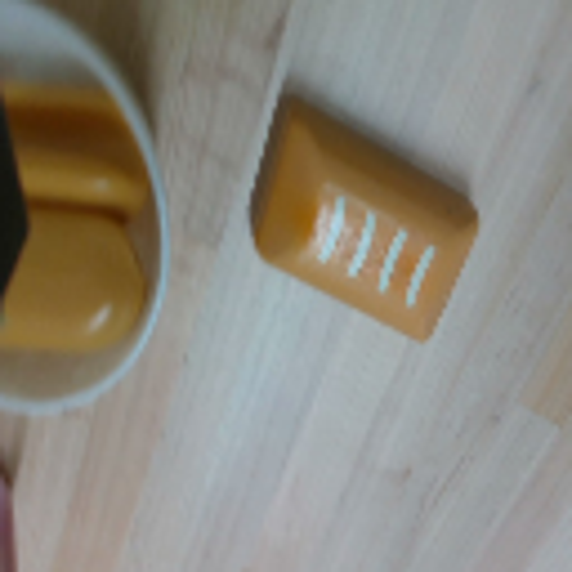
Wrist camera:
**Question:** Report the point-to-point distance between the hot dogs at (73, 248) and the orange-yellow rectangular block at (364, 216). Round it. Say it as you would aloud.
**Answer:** Eleven centimetres.

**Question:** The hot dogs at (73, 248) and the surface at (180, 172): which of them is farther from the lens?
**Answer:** The surface at (180, 172).

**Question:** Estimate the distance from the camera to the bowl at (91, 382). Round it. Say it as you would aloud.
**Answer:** Twenty-two centimetres.

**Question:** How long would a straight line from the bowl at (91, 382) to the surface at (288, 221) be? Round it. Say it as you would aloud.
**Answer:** Nine centimetres.

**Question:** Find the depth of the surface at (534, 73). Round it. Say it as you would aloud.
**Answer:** Twenty-three centimetres.

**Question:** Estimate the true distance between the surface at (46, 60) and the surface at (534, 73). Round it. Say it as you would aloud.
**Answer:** Twenty centimetres.

